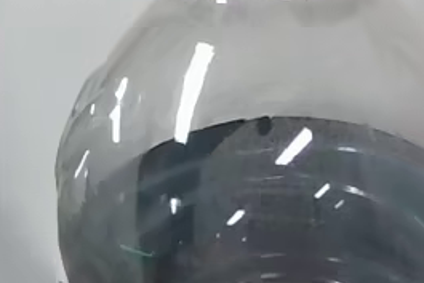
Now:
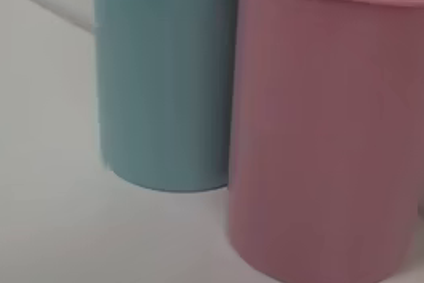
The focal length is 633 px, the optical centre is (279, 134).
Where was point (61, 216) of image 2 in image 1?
out of view
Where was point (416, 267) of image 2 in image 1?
out of view
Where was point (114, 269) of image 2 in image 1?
out of view
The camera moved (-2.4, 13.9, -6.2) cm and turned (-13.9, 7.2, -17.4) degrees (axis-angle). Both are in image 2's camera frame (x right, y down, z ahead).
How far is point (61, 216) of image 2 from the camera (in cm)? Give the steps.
Match in image 1: out of view, so can't triangulate
Depth by eye: about 50.7 cm
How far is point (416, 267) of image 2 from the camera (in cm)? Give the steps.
Match in image 1: out of view, so can't triangulate
Depth by eye: about 50.2 cm
